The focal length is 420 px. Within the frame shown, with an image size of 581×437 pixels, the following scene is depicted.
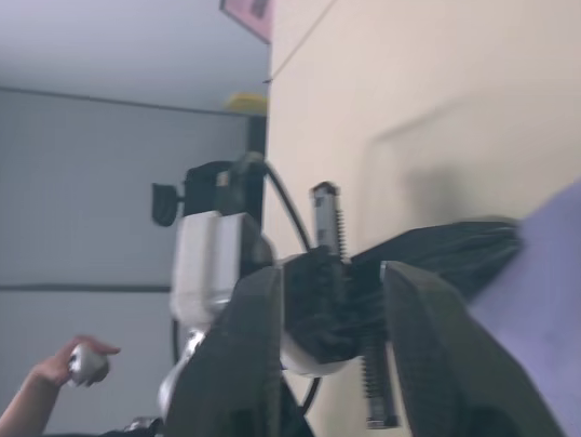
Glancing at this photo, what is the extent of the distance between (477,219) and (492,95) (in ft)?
0.18

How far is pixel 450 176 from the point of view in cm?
21.1

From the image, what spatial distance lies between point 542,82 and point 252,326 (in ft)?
0.51

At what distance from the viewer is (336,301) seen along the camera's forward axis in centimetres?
18.7

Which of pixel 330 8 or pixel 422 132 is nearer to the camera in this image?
pixel 422 132

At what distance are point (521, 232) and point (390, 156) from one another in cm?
12.3

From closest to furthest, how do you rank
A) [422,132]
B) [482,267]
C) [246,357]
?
[246,357] → [482,267] → [422,132]

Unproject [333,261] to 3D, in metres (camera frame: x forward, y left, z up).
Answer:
(0.194, -0.020, -0.020)

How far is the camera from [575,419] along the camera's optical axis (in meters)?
0.14

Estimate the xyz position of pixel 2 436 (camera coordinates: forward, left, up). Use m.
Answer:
(0.772, 0.536, -0.405)

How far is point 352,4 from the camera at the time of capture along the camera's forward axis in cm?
35.1

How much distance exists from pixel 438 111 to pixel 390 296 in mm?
161

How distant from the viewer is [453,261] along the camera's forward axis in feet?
0.52

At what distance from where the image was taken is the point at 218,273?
0.520ft

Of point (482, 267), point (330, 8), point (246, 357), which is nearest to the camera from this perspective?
point (246, 357)

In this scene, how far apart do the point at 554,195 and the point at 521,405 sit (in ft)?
0.39

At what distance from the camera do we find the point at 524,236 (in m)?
0.16

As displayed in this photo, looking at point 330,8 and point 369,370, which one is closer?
point 369,370

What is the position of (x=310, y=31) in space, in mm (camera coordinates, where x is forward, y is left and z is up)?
(461, -22, 201)

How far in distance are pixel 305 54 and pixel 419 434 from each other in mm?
459

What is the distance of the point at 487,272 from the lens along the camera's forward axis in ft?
0.52

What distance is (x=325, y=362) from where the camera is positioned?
0.658 ft

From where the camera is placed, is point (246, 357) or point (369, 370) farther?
point (369, 370)
